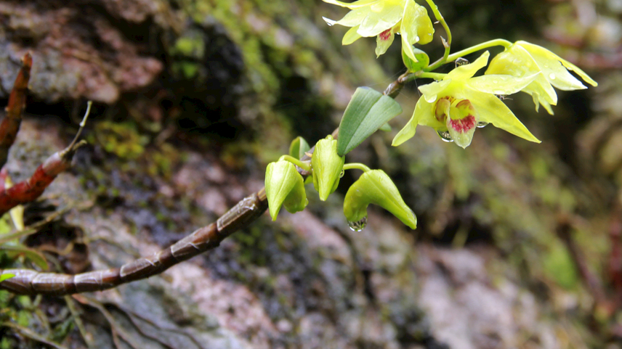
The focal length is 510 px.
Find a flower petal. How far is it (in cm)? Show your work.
Pixel: (556, 68)
Opposite edges: (516, 42), (595, 85)
Size in pixels = √((595 − 516)² + (85 − 42)²) = 90 px
True size ≈ 2.0 cm
Distance from the camera = focal length × true size / size in pixels = 510 × 2.0 / 90 = 11.3 cm
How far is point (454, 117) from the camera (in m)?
0.108
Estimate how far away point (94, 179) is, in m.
0.163
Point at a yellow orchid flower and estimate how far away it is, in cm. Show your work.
Pixel: (467, 105)
Opposite edges: (393, 139), (535, 78)
Size in pixels = √((535 − 393)² + (139 − 78)²) = 155 px
True size ≈ 3.3 cm
Distance from the camera = focal length × true size / size in pixels = 510 × 3.3 / 155 = 10.9 cm
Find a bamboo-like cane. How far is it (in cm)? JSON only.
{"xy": [146, 263], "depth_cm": 11.2}
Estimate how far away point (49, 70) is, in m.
0.163
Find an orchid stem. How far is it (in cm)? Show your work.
Pixel: (467, 52)
Opposite edges: (424, 68), (508, 40)
Size in pixels = √((508 − 424)² + (68 − 40)²) = 89 px
True size ≈ 1.8 cm
Distance from the camera = focal length × true size / size in pixels = 510 × 1.8 / 89 = 10.3 cm
